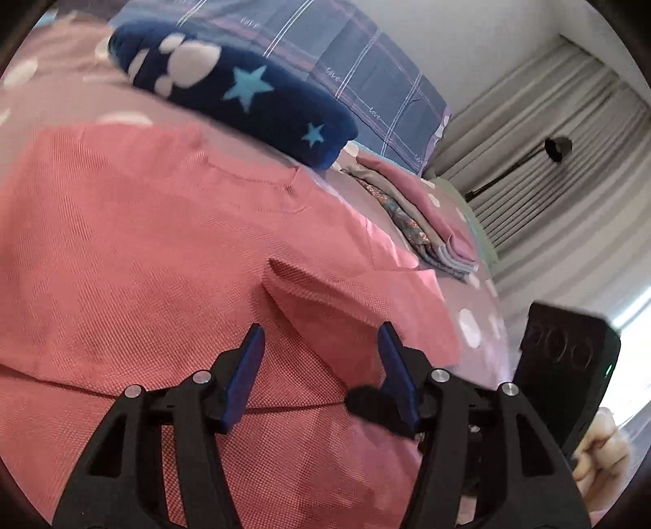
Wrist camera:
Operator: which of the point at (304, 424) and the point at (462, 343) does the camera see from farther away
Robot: The point at (462, 343) is the more distant one.
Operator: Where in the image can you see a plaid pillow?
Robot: (326, 53)
